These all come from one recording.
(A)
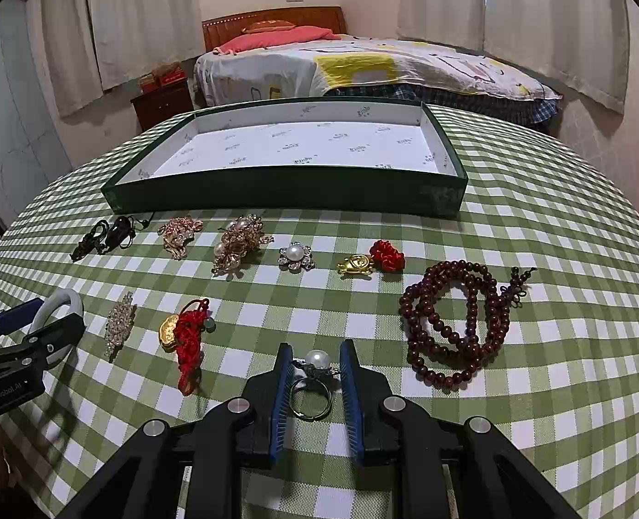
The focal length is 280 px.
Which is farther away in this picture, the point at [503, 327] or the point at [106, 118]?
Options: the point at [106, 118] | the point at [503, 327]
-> the point at [106, 118]
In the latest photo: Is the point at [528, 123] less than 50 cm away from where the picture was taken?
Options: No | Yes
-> No
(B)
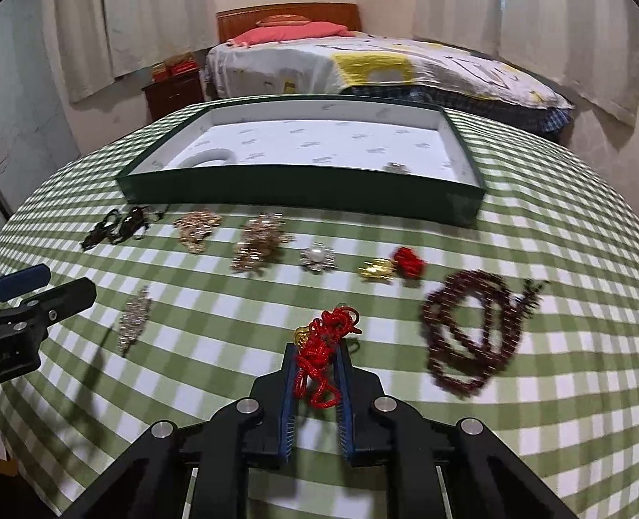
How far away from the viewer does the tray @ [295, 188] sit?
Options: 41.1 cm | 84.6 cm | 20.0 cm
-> 20.0 cm
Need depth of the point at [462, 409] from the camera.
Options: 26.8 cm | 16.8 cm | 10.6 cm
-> 10.6 cm
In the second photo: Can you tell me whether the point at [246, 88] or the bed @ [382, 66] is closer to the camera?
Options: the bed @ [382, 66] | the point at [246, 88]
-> the bed @ [382, 66]
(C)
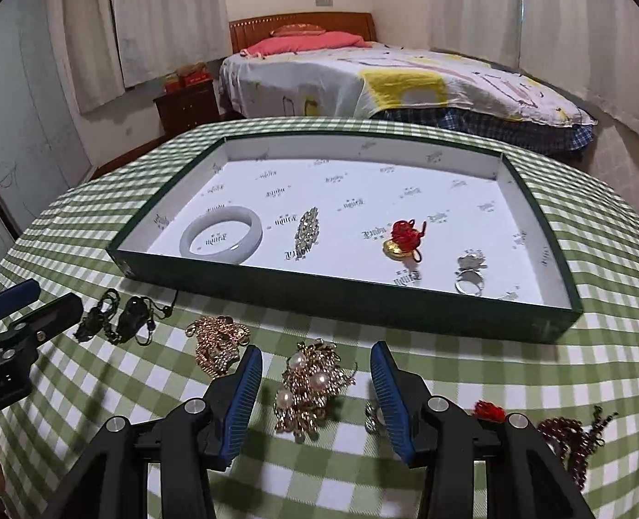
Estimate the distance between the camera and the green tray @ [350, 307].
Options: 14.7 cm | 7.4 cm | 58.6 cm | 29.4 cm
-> 14.7 cm
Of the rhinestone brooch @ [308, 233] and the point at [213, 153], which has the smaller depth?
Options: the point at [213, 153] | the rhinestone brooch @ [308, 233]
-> the rhinestone brooch @ [308, 233]
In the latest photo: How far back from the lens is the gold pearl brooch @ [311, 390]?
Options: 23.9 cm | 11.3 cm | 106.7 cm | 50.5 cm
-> 11.3 cm
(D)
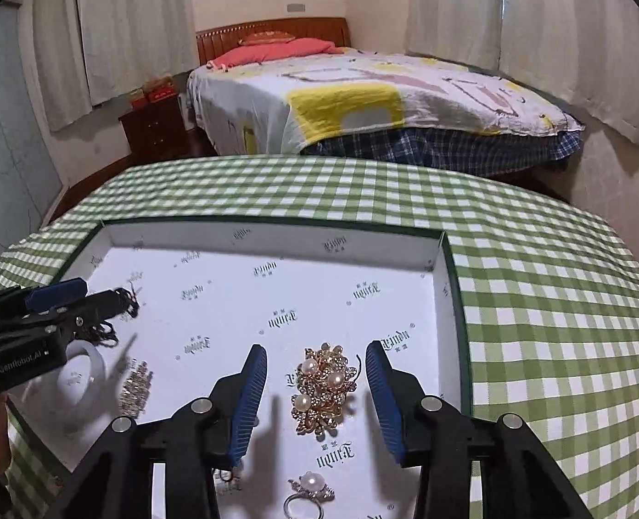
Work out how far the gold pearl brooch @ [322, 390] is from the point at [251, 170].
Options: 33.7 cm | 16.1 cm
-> 33.7 cm
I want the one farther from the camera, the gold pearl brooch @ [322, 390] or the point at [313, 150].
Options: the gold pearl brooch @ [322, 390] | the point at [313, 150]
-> the point at [313, 150]
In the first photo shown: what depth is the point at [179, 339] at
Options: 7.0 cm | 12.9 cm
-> 12.9 cm
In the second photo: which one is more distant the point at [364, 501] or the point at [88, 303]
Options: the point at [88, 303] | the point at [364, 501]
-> the point at [88, 303]
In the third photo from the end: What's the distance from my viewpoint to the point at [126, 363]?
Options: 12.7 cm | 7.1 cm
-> 12.7 cm
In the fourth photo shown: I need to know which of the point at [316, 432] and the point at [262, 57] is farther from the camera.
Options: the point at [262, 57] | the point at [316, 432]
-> the point at [262, 57]
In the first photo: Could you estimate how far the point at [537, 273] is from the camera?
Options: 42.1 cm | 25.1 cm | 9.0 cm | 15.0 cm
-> 15.0 cm
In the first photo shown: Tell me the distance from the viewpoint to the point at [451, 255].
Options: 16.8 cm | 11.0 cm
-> 16.8 cm
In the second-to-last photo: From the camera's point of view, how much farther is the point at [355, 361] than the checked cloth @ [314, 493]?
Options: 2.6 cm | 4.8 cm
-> 4.8 cm
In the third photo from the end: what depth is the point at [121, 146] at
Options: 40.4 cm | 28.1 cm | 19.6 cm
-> 40.4 cm
